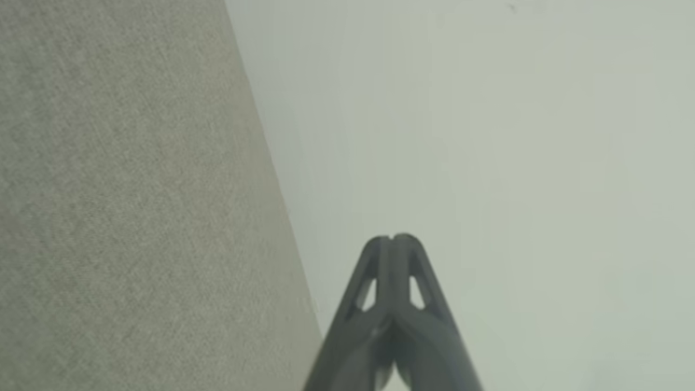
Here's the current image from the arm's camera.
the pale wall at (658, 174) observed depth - 0.58 m.
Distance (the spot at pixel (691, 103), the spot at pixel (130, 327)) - 0.64 m.
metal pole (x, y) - Not in view.
